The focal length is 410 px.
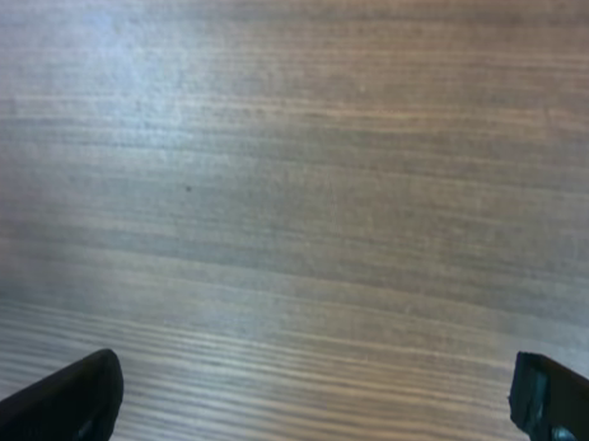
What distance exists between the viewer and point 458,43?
0.612 feet

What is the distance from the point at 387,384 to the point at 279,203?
0.398 feet

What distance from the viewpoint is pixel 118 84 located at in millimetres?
239

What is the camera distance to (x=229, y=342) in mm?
258

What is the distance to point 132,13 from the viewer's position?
22.7cm

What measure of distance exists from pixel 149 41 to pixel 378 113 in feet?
0.428

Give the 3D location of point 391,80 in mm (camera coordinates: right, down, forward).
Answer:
(47, -68, 198)

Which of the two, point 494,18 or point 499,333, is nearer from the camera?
point 494,18

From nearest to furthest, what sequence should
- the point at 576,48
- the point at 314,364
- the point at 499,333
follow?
the point at 576,48
the point at 499,333
the point at 314,364

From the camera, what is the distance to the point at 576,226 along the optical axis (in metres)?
0.189

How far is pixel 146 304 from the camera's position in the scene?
268 mm

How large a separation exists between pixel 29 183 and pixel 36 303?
0.084 metres

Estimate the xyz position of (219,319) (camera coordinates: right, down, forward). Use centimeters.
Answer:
(-4.5, 6.1, 25.6)

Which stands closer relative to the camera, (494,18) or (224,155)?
(494,18)

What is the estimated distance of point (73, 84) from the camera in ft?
0.811

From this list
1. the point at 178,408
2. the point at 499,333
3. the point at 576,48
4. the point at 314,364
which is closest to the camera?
the point at 576,48

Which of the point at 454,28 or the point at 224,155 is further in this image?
the point at 224,155

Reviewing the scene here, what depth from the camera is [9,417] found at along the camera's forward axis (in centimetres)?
6.6

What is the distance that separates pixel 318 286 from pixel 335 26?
13.7 cm

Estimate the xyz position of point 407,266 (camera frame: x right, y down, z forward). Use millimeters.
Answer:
(60, 24, 216)

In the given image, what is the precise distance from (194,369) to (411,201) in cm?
17.5

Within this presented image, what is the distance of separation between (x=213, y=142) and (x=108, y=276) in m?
0.115

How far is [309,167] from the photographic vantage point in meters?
0.219
